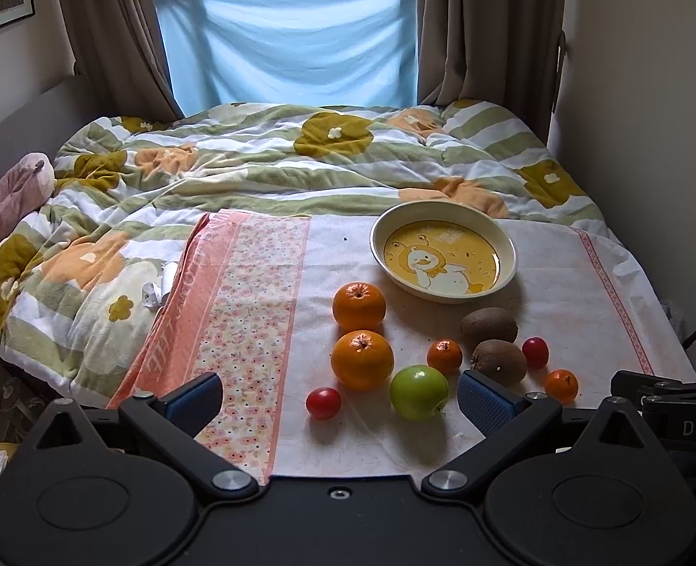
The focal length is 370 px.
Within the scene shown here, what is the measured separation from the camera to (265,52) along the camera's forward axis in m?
1.40

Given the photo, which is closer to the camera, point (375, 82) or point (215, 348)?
point (215, 348)

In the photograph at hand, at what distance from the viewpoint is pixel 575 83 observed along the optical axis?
1098mm

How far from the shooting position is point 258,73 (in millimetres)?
1463

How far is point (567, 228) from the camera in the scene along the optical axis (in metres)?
0.55

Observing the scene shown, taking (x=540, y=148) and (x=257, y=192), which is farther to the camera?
(x=540, y=148)

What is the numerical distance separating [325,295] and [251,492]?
1.309 ft

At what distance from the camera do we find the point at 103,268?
2.517 ft

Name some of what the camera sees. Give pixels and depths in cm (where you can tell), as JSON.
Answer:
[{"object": "tomato", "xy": [324, 403], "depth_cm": 33.0}, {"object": "cream bowl", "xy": [508, 241], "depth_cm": 47.6}, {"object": "pink plush toy", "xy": [7, 201]}]

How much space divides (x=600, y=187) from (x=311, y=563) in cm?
143.8

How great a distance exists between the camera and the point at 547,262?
49.3cm

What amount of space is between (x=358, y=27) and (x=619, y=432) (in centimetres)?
171.1

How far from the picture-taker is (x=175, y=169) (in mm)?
1048

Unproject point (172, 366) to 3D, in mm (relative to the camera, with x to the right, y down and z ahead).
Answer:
(-201, 95, 380)

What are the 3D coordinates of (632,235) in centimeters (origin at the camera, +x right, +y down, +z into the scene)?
(91.9, -15.8, 91.5)

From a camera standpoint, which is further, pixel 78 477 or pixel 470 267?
pixel 470 267

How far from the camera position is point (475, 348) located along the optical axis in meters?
0.36

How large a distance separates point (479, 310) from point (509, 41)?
53.39 inches
